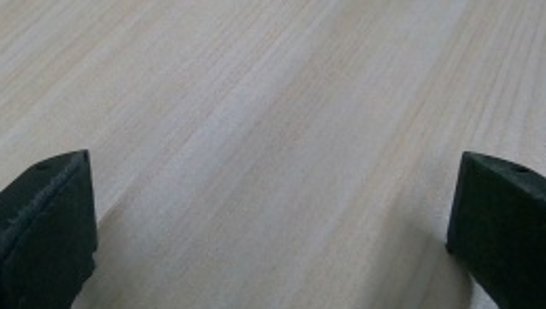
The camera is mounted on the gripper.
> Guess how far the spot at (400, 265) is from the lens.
I'd estimate 0.10 m.
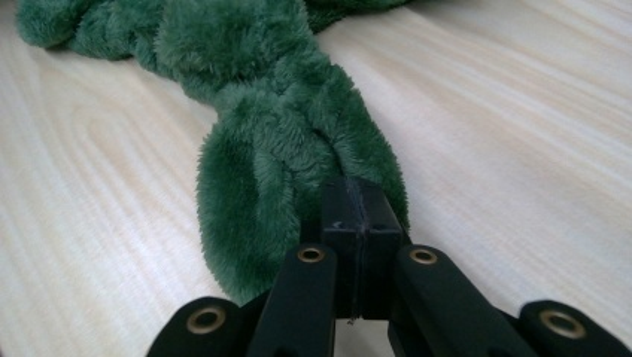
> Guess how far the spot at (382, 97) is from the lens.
I'd estimate 0.14 m.
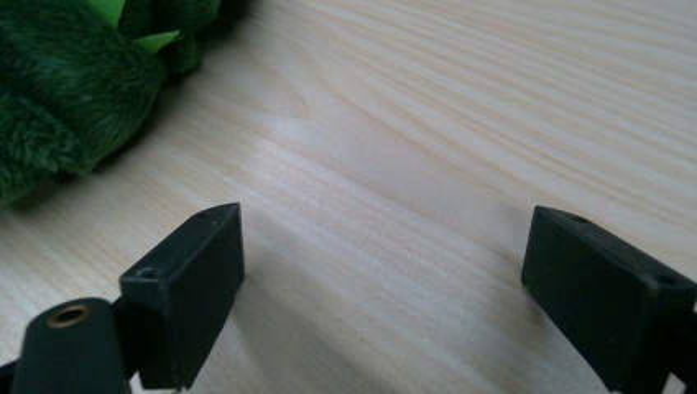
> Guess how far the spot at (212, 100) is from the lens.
I'd estimate 0.14 m.
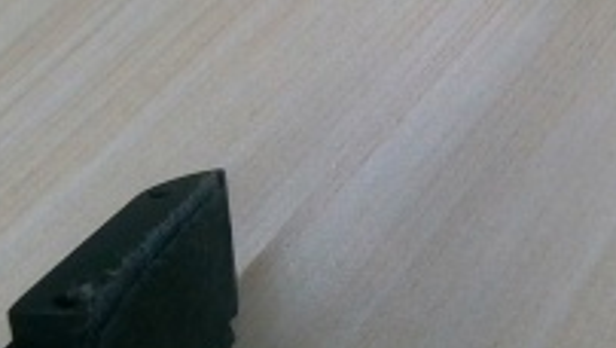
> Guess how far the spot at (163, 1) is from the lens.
I'd estimate 0.14 m.
